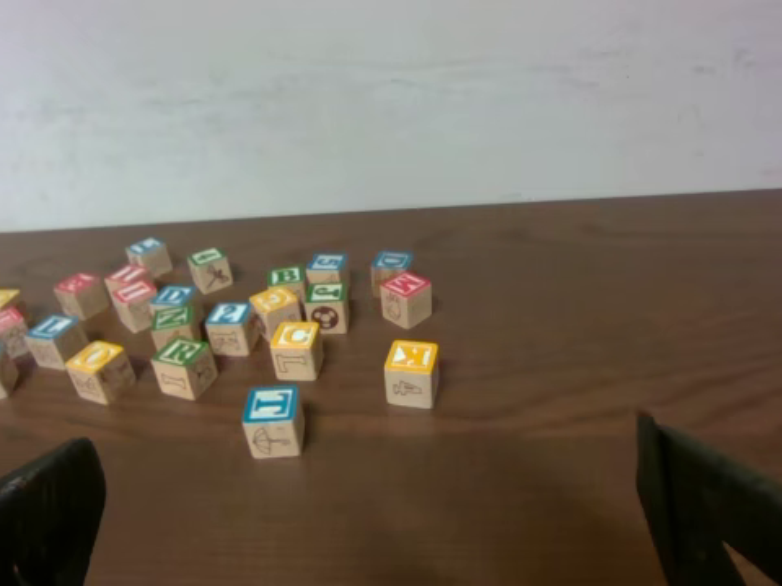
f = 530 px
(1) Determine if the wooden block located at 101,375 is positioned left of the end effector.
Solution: Yes.
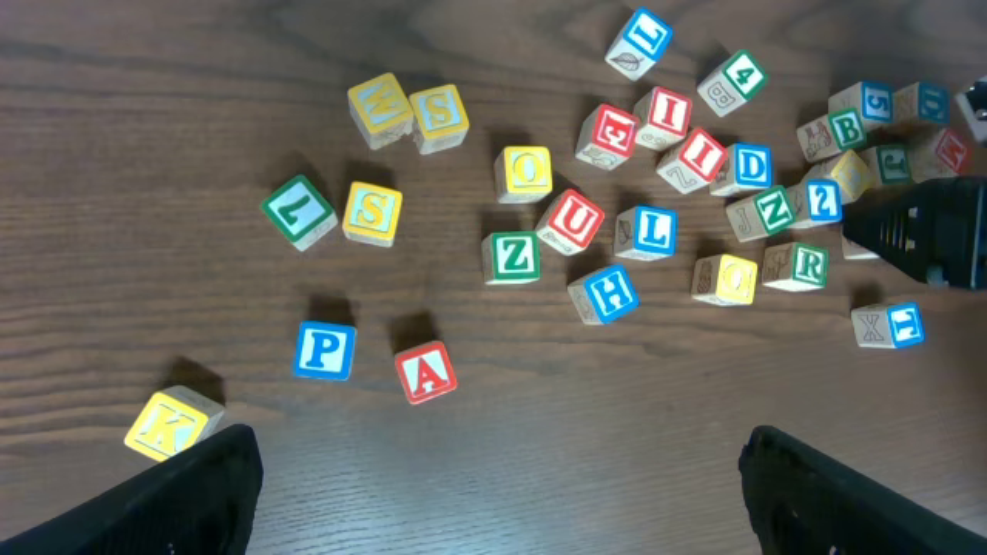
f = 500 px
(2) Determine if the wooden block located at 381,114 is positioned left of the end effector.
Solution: Yes.
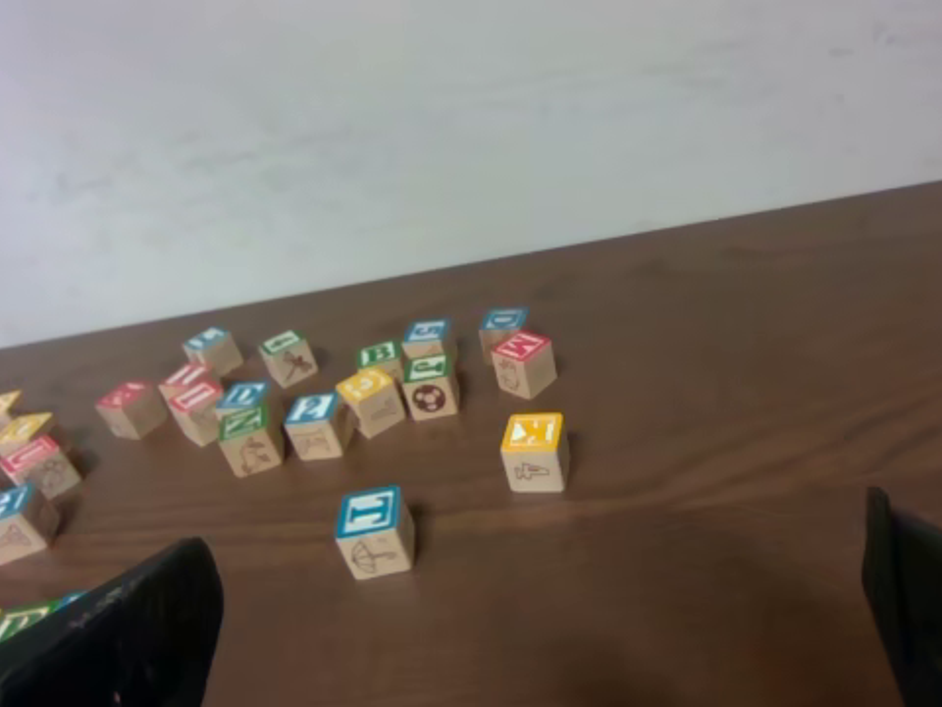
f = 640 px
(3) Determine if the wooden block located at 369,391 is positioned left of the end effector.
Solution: Yes.
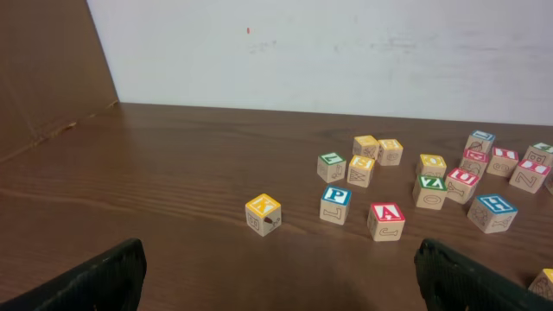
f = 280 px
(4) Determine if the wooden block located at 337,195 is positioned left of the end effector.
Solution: No.
